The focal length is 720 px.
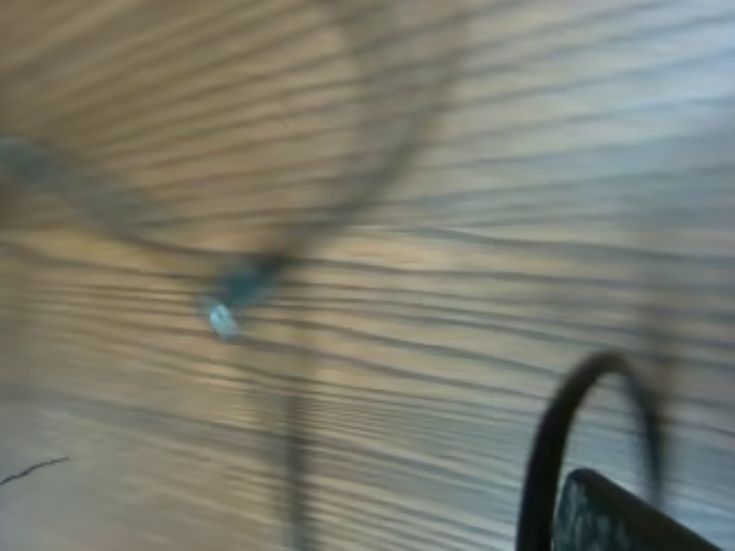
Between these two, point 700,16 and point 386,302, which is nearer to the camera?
point 700,16

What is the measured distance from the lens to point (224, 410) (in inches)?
10.47

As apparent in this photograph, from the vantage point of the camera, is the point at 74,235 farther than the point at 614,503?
Yes

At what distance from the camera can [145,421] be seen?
0.287 m

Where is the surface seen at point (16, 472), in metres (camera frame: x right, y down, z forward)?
(-0.172, 0.097, 0.337)

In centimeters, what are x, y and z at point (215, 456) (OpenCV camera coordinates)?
(-5.8, 6.9, 27.2)

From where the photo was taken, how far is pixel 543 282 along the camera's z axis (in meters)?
0.204

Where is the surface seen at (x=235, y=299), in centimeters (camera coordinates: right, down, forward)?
(-4.8, 0.9, 25.5)

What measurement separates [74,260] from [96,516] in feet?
0.380

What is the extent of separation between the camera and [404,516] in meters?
0.238

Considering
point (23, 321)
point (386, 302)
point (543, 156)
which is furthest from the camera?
point (23, 321)

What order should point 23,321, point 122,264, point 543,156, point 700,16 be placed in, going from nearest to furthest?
point 700,16, point 543,156, point 122,264, point 23,321

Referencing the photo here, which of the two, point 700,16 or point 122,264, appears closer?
point 700,16

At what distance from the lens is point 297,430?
252mm

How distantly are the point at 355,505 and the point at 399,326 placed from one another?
0.066m

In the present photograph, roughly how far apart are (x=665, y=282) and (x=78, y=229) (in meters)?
0.219

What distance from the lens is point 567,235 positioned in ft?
0.653

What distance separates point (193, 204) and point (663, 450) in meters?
0.167

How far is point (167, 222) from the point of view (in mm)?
265

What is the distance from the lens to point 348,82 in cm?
22.1

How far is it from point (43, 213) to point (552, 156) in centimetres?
21.4

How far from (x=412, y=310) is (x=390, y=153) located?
48 mm

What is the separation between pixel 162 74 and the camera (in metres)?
0.254
